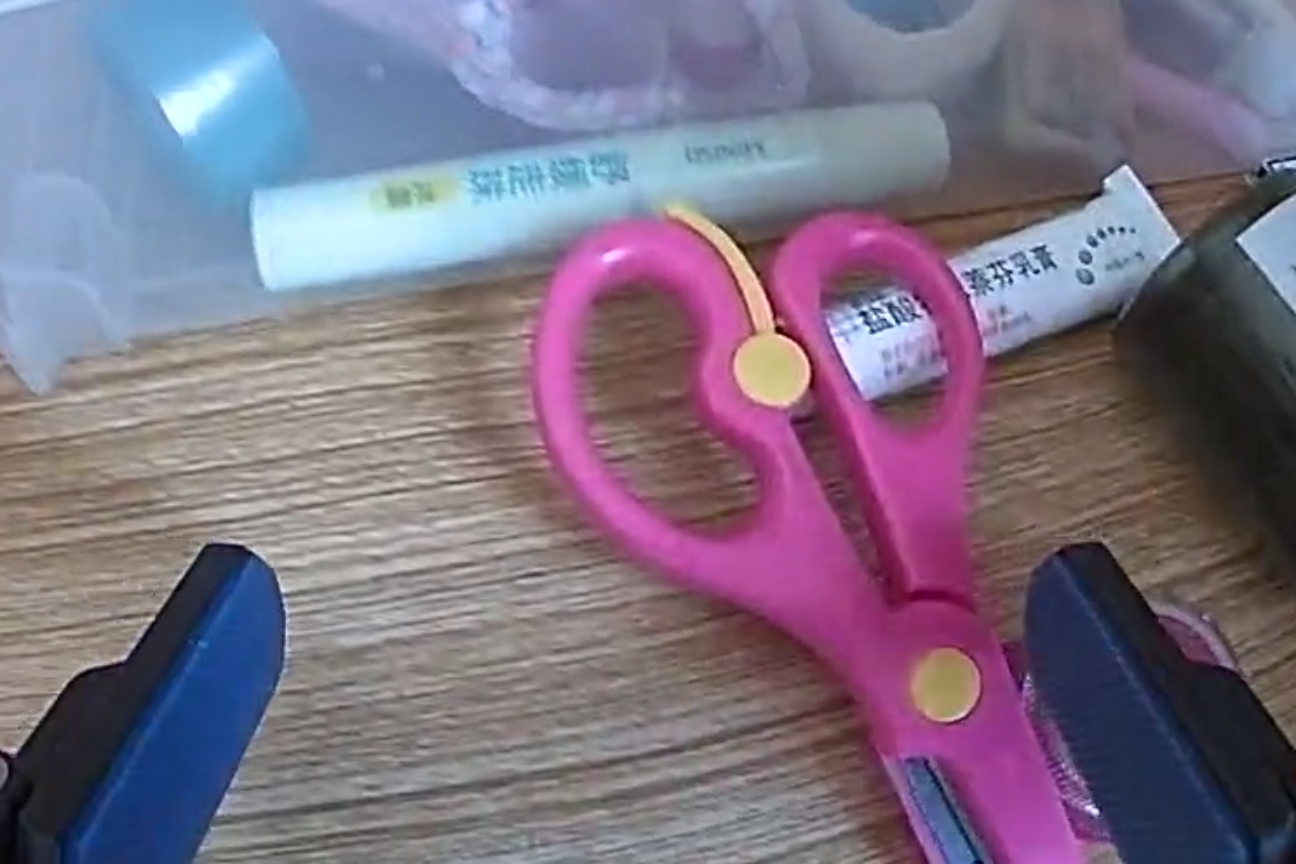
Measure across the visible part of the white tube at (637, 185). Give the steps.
True size ≈ 10.3 cm
Opposite edges: (252, 245), (946, 138)
Size in the image = √((946 - 252)² + (245 - 138)²) = 702 px
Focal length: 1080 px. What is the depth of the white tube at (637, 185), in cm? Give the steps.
Depth = focal length × true size / size in the image = 1080 × 10.3 / 702 = 15.8 cm
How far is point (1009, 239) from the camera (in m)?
0.162
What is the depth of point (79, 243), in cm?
12.9
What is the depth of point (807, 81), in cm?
14.2
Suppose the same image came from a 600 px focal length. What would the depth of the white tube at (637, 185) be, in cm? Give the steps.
Depth = focal length × true size / size in the image = 600 × 10.3 / 702 = 8.8 cm
